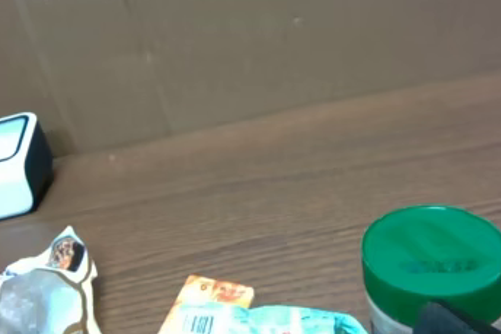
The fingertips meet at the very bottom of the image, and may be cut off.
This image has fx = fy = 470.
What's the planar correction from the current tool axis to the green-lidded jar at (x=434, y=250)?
The gripper should go 11.9 cm right and 6.9 cm down.
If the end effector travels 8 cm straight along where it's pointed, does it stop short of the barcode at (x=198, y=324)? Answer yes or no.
Yes
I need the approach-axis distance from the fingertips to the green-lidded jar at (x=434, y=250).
Roughly 11.7 cm.
